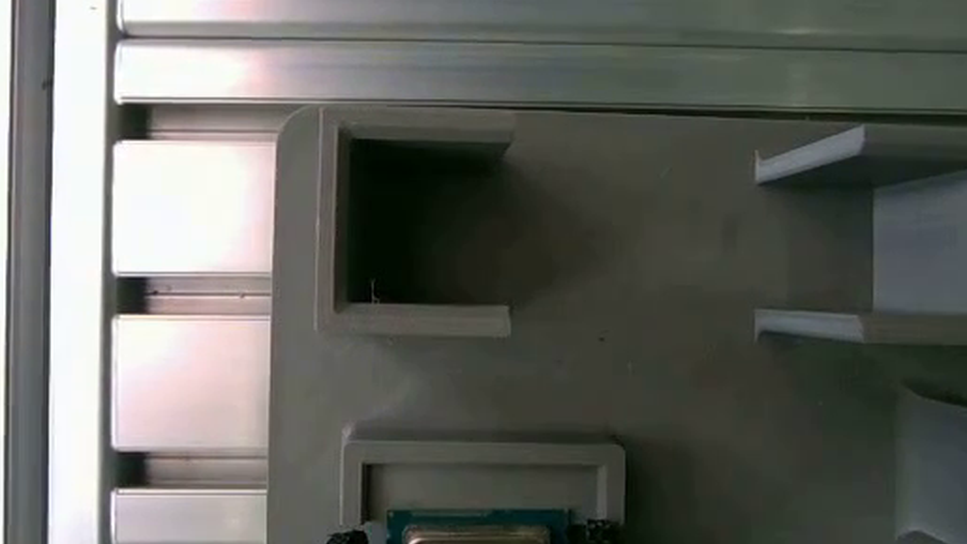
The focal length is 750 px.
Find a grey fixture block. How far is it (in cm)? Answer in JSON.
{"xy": [947, 194], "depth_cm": 14.5}
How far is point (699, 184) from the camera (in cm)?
16.6
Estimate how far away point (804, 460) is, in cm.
16.6
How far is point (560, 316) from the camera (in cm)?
16.4
